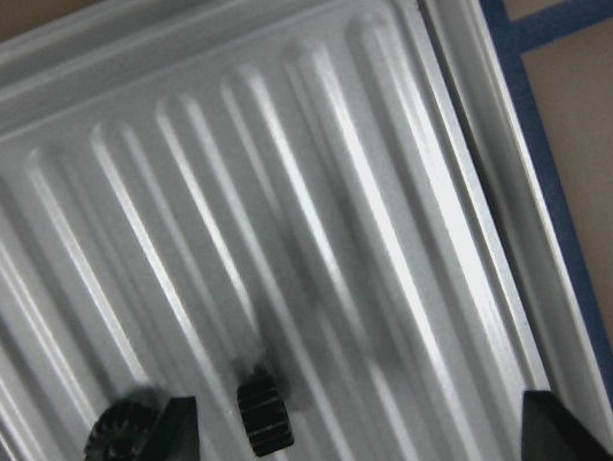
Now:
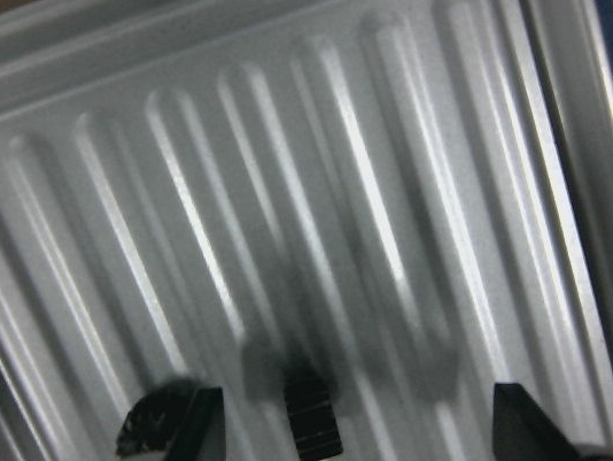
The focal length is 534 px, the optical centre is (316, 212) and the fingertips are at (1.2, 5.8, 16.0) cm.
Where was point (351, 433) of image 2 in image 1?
[305, 426]
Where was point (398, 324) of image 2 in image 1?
[340, 322]
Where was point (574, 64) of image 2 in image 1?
[476, 78]
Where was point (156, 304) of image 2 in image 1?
[114, 320]
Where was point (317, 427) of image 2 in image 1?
[267, 421]
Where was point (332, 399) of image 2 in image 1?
[282, 395]
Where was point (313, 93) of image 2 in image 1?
[245, 117]
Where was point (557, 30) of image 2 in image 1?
[459, 48]
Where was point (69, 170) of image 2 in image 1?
[24, 202]
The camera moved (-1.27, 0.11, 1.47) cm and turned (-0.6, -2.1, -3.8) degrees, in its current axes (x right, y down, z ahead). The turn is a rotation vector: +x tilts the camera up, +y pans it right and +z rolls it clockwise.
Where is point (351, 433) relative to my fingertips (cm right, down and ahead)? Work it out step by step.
In image 1: (305, 426)
Lens distortion: small
Without the rotation = (305, 426) rotated by (0.6, 2.1, 3.8) degrees = (311, 419)
Disparity in x = 311 - 351 = -40 px
Pixels from centre = 311 - 316 = -5 px
Depth = (focal length * move right - pixels from centre * move ahead) / disparity = (534 * (-1.27) - (-5) * 1.47) / (-40) = (-678.18 - (-7.35)) / (-40) = -670.83 / (-40) = 16.8 cm
Right of the camera = (x - centre x) * depth / focal length = (351 - 316) * 16.8 / 534 = 1.1 cm
Down from the camera = (y - centre y) * depth / focal length = (433 - 212) * 16.8 / 534 = 7.0 cm
Offset = (right, down, depth) - fingertips = (1.1, 7.0, 16.8) - (1.2, 5.8, 16.0) = (-0.1, 1.2, 0.8) cm
Between the fingers? maybe
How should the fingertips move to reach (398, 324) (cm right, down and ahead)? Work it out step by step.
In image 1: (340, 322)
Lens distortion: small
Without the rotation = (340, 322) rotated by (0.6, 2.1, 3.8) degrees = (352, 318)
Disparity in x = 352 - 398 = -46 px
Pixels from centre = 352 - 316 = 36 px
Depth = (focal length * move right - pixels from centre * move ahead) / disparity = (534 * (-1.27) - 36 * 1.47) / (-46) = (-678.18 - 52.92) / (-46) = -731.1 / (-46) = 15.9 cm
Right of the camera = (x - centre x) * depth / focal length = (398 - 316) * 15.9 / 534 = 2.4 cm
Down from the camera = (y - centre y) * depth / focal length = (324 - 212) * 15.9 / 534 = 3.3 cm
Offset = (right, down, depth) - fingertips = (2.4, 3.3, 15.9) - (1.2, 5.8, 16.0) = (1.2, -2.5, -0.1) cm
Between the fingers? no
